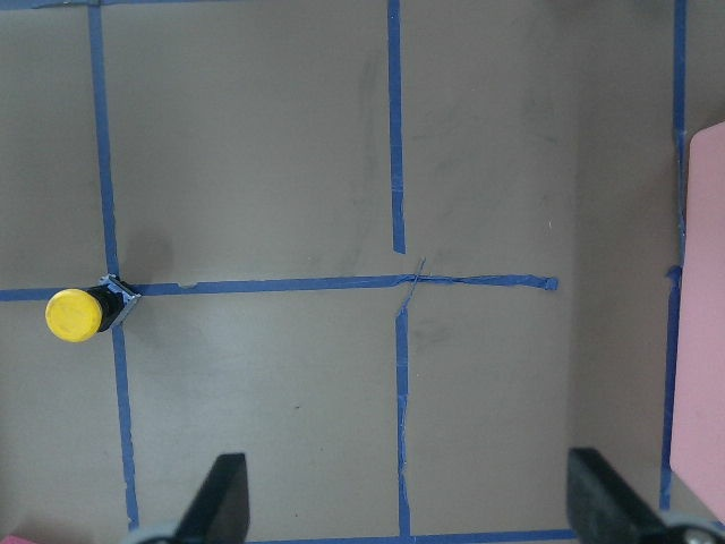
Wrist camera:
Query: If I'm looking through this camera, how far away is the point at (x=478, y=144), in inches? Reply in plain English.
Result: The point at (x=478, y=144) is at a depth of 17.5 in.
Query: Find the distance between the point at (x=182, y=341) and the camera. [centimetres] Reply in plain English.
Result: The point at (x=182, y=341) sits 46.2 cm from the camera.
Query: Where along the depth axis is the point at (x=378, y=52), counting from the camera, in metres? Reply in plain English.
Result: The point at (x=378, y=52) has a depth from the camera of 0.436 m.
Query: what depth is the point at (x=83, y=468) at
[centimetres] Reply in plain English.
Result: The point at (x=83, y=468) has a depth from the camera of 47.5 cm.
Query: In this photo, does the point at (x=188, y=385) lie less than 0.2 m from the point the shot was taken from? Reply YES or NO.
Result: NO.
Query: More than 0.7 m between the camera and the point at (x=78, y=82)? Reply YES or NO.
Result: NO.
